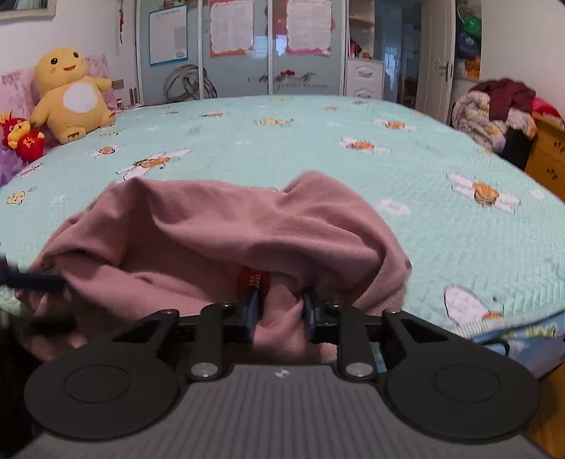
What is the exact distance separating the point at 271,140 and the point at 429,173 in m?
0.399

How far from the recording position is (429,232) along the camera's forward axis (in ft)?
1.023

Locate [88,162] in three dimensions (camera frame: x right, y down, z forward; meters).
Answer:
(-0.588, -0.205, 0.612)

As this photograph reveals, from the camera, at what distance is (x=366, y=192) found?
0.408 meters

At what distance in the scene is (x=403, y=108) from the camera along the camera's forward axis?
126.5 centimetres

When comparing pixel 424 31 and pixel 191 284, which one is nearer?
pixel 191 284

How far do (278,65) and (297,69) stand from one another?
0.179 meters

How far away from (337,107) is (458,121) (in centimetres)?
93.6

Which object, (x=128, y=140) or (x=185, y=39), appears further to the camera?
(x=185, y=39)

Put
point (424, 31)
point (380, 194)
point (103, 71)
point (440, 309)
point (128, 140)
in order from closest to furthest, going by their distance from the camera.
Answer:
1. point (440, 309)
2. point (380, 194)
3. point (128, 140)
4. point (103, 71)
5. point (424, 31)

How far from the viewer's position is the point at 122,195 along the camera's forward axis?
0.142 metres

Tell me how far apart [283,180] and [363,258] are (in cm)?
33.7

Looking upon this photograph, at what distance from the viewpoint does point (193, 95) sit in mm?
2235

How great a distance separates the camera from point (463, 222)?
0.334 m

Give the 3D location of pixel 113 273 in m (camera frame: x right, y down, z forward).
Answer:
(-0.105, 0.027, 0.136)

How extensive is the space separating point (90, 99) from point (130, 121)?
11.96 inches

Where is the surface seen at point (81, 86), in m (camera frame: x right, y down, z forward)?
(-1.094, -0.777, 0.939)

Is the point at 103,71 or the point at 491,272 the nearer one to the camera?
the point at 491,272

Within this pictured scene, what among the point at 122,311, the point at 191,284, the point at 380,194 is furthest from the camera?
the point at 380,194

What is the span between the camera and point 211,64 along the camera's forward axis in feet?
6.779

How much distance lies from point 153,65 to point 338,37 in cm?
179.7

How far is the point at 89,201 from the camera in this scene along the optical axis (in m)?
0.406

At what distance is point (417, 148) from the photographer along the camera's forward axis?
2.118 feet
